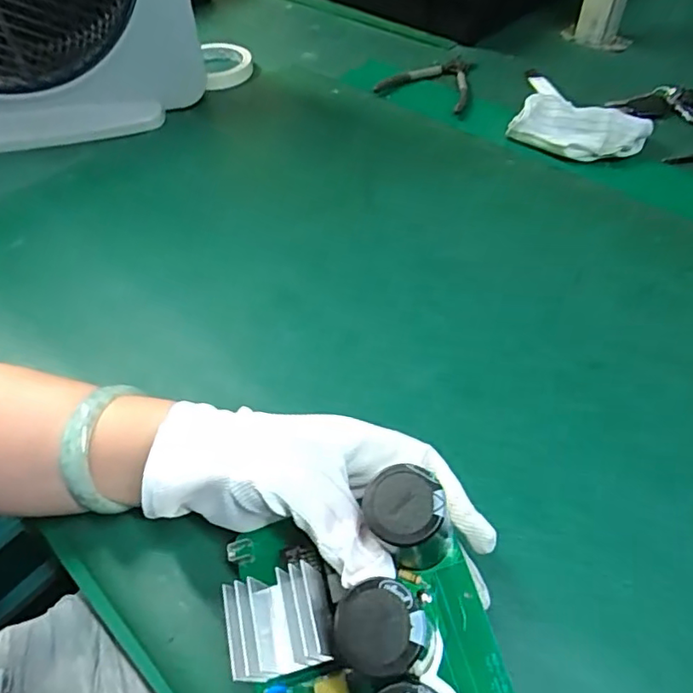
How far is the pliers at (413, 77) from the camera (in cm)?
65.7
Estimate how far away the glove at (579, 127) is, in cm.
56.0
